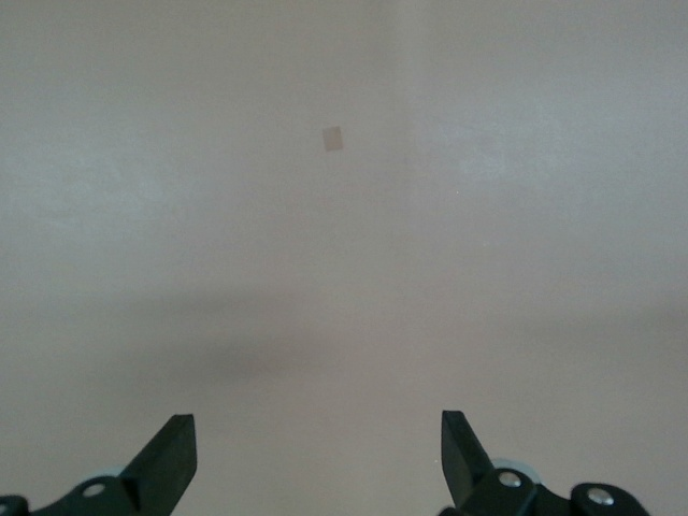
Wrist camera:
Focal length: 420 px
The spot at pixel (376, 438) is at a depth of 59.4 cm.
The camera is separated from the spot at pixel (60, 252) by 56.7 cm.
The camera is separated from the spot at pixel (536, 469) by 59.6 cm.
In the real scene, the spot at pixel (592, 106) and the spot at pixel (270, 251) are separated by 45.8 cm, point to point.
